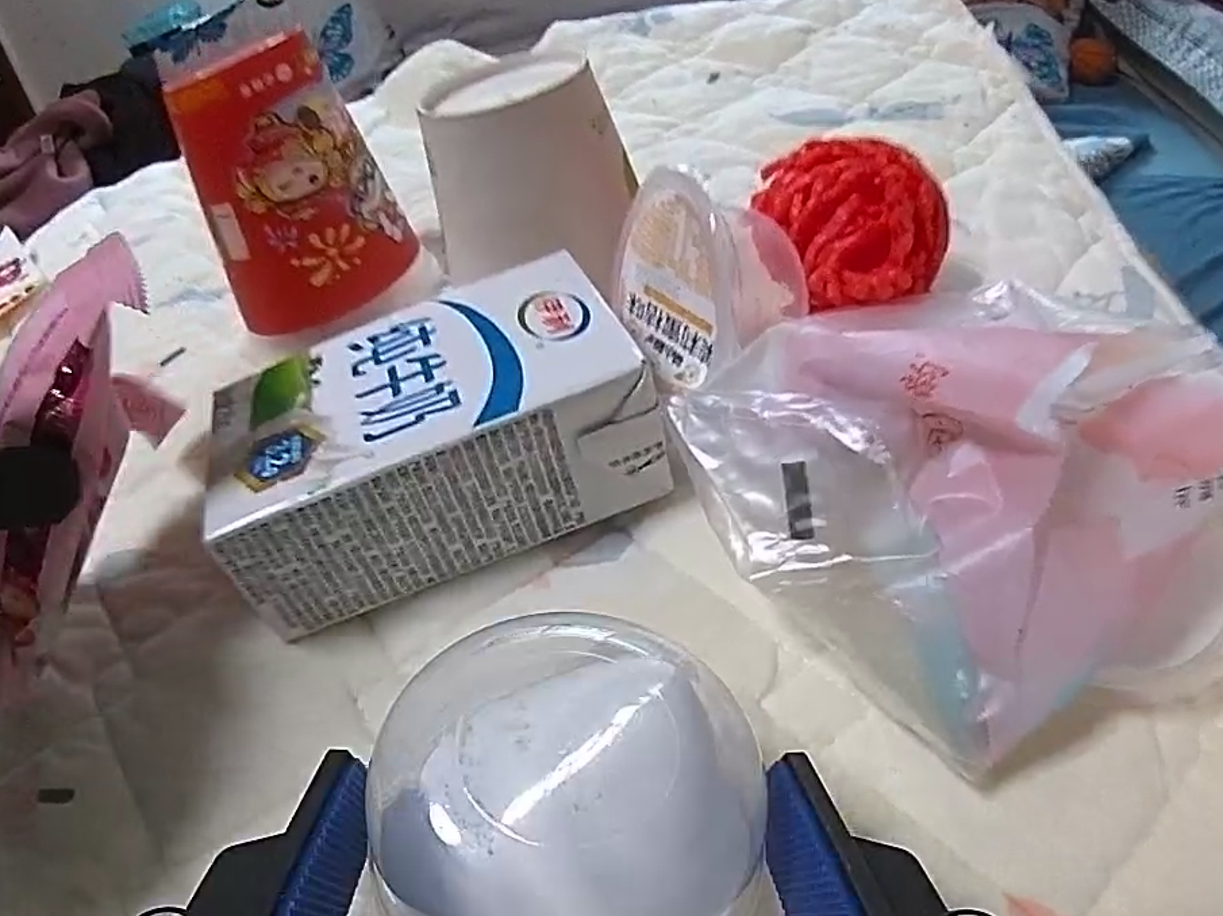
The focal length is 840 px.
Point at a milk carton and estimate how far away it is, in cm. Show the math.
Position in the image: (423, 455)
Endpoints: (202, 534), (641, 358)
Span in pixels = √((641 − 202)² + (534 − 358)²) = 473 px
True span ≈ 10.4 cm
Distance from the camera = focal length × true span ÷ span in pixels = 840 × 10.4 ÷ 473 = 18.5 cm
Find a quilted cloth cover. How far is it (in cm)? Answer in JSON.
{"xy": [896, 91], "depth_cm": 34.7}
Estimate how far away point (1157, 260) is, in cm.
68.5
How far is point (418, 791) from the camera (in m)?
0.12
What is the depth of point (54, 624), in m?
0.18
